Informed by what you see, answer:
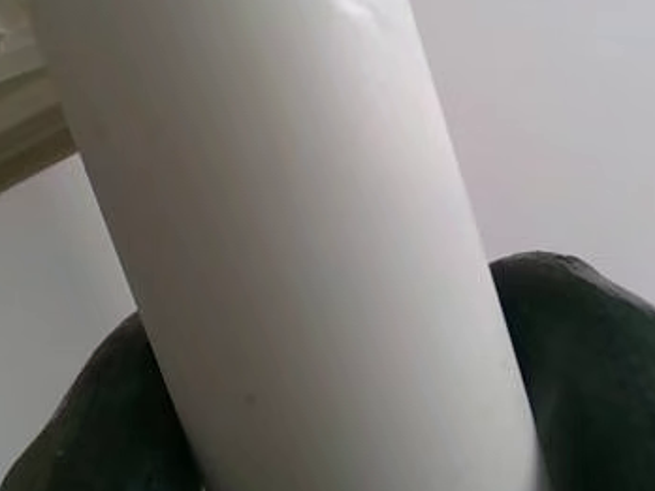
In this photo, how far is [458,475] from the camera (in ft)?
0.213

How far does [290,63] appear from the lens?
0.199 ft

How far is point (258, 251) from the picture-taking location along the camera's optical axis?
6.1cm

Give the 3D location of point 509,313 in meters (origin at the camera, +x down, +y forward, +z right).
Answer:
(0.006, 0.075, 0.018)

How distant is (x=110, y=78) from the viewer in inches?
2.43

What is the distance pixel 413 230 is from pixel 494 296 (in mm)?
13

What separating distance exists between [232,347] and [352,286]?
0.45 inches

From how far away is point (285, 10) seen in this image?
0.061m

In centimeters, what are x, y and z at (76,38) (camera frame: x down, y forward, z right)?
(-1.7, 6.2, -2.1)

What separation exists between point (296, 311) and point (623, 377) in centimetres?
2.7

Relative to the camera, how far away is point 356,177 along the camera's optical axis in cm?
6.2

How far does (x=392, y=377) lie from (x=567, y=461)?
0.062 ft

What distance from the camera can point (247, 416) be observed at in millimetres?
64

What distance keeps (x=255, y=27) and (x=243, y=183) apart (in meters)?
0.012

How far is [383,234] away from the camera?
63 millimetres

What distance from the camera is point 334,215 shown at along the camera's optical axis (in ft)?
0.200

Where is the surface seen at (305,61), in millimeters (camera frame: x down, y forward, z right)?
(-15, 62, -2)

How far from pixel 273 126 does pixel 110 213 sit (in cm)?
1.8
